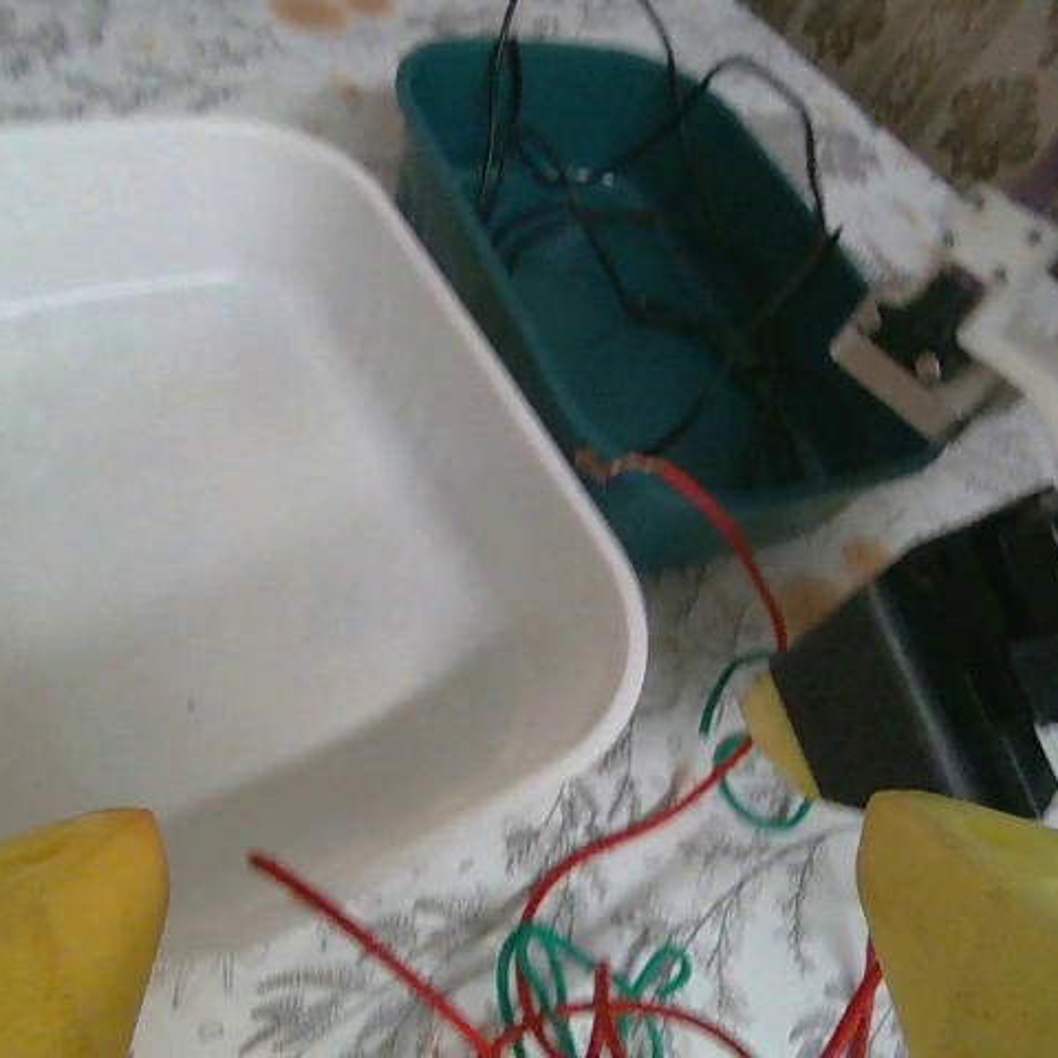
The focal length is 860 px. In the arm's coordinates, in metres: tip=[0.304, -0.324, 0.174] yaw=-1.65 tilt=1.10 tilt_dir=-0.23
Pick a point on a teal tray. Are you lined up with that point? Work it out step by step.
Teal tray: at (607, 380)
Going straight down, the gripper lands at: (331, 1015)
Error right in the picture ≈ 0.090 m
Error up in the picture ≈ 0.237 m
Picture right, in the arm's axes = (cos(yaw), sin(yaw)) = (cos(-1.65), sin(-1.65)) = (-0.079, -0.997)
Picture up, in the arm's axes = (-sin(yaw), cos(yaw)) = (0.997, -0.079)
Move = error right × picture right + error up × picture up = 0.090 × (-0.079, -0.997) + 0.237 × (0.997, -0.079) = (0.229, -0.108) m
Target = tip + move = (0.304, -0.324) + (0.229, -0.108) = (0.533, -0.432) m
Length of the move = √(0.229² + (-0.108)²) = 0.253 m
Lined up (within 0.02 m)? 0.253 ≥ 0.02, so no
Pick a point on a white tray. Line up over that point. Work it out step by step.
White tray: at (250, 563)
Going straight down, the gripper lands at: (331, 1015)
Error right in the picture ≈ -0.040 m
Error up in the picture ≈ 0.124 m
Picture right, in the arm's axes = (cos(yaw), sin(yaw)) = (cos(-1.65), sin(-1.65)) = (-0.079, -0.997)
Picture up, in the arm's axes = (-sin(yaw), cos(yaw)) = (0.997, -0.079)
Move = error right × picture right + error up × picture up = -0.040 × (-0.079, -0.997) + 0.124 × (0.997, -0.079) = (0.127, 0.030) m
Target = tip + move = (0.304, -0.324) + (0.127, 0.030) = (0.431, -0.294) m
Length of the move = √(0.127² + 0.030²) = 0.130 m
Lined up to begin with (within 0.02 m)? 0.130 ≥ 0.02, so no
